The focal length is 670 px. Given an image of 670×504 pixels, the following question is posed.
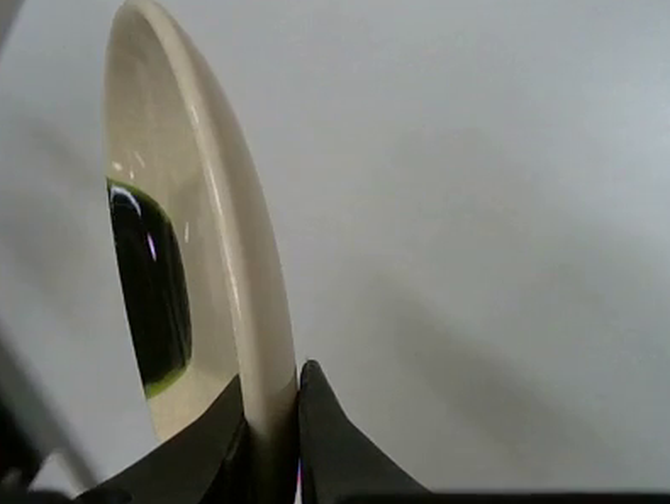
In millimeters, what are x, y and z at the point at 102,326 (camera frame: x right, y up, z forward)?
(-212, -68, 595)

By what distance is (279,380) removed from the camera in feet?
0.367

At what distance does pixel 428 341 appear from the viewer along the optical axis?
43.5 cm

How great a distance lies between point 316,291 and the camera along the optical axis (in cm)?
48.2

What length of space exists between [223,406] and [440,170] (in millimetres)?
354

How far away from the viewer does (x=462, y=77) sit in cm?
44.4

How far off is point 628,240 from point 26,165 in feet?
1.873

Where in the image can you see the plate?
[204,224]

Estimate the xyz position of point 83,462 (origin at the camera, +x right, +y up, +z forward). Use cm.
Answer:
(-23.1, -19.4, 59.1)

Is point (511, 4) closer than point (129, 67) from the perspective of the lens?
No

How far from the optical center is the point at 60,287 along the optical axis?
63.0 centimetres

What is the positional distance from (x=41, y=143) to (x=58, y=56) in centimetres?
8.7

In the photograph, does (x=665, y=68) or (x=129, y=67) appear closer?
(x=129, y=67)

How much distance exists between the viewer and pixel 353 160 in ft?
1.569

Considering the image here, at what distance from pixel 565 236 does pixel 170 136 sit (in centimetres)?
28.2

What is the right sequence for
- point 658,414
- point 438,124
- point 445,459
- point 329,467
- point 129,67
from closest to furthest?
point 329,467 < point 129,67 < point 658,414 < point 445,459 < point 438,124

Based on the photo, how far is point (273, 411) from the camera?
11.0 cm

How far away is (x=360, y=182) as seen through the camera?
474 mm
